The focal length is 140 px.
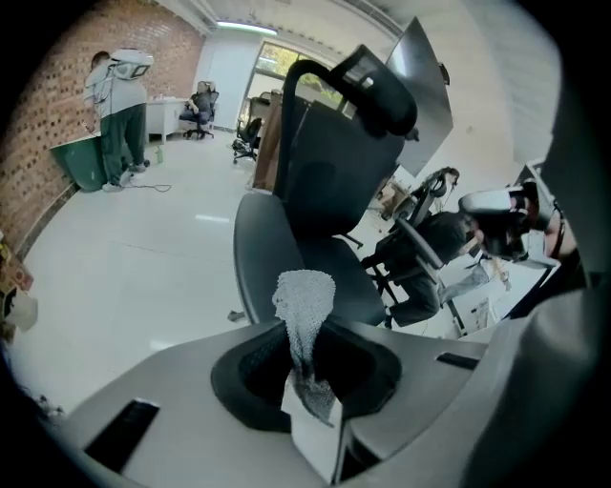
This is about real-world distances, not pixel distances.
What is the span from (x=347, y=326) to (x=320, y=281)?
0.123ft

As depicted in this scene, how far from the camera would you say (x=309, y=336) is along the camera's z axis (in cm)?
8.8

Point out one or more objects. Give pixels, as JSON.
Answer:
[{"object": "white mesh cloth", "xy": [306, 294]}, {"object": "green bin", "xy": [84, 163]}, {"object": "person", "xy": [114, 105]}]

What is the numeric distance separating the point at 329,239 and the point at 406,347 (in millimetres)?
601

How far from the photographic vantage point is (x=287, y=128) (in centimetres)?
32.6

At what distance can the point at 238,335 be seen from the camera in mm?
66

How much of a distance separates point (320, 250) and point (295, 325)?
1.630ft

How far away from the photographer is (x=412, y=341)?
51 mm

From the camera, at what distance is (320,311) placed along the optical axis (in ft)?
0.312

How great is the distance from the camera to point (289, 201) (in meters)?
0.467

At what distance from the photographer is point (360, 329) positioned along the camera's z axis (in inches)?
2.90

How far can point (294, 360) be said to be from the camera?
0.290 ft

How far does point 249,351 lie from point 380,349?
6.0 centimetres

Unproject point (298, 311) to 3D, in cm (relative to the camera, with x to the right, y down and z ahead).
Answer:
(-0.6, 4.8, 9.5)

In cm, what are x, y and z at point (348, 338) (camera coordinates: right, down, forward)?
(2.3, 5.2, 6.8)
